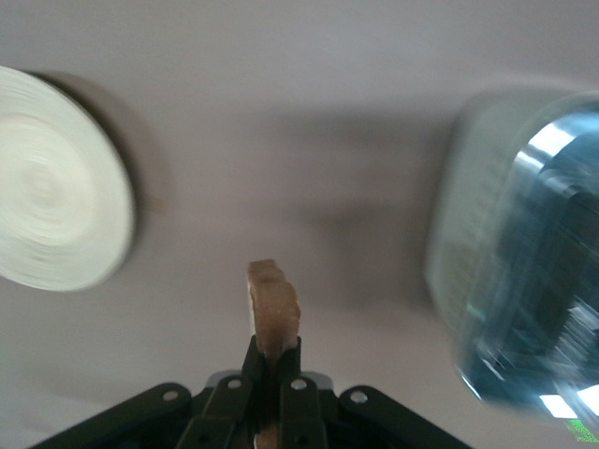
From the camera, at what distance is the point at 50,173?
1.601 feet

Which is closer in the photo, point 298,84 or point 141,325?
point 298,84

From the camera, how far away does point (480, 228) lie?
0.29m

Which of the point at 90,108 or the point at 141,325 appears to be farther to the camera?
the point at 141,325

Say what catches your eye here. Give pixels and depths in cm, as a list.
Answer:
- slice (273,313): 14.1 cm
- plate (57,201): 50.2 cm

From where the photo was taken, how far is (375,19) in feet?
1.21

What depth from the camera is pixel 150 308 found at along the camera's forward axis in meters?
0.56

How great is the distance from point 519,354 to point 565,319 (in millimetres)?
42

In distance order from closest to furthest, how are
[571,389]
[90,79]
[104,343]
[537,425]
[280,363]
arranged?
1. [280,363]
2. [571,389]
3. [90,79]
4. [537,425]
5. [104,343]

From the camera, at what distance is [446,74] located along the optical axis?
1.237ft

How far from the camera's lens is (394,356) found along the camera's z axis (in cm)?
51.8

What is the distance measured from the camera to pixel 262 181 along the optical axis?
0.45 metres

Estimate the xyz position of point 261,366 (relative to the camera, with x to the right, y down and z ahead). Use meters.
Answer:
(-0.015, 0.052, 0.133)

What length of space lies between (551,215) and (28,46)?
1.906 ft

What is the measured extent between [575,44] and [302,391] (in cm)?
42.2

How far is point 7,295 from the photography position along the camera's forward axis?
0.60m

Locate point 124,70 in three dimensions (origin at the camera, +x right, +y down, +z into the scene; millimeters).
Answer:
(-213, -187, 432)

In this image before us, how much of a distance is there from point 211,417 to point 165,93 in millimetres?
423
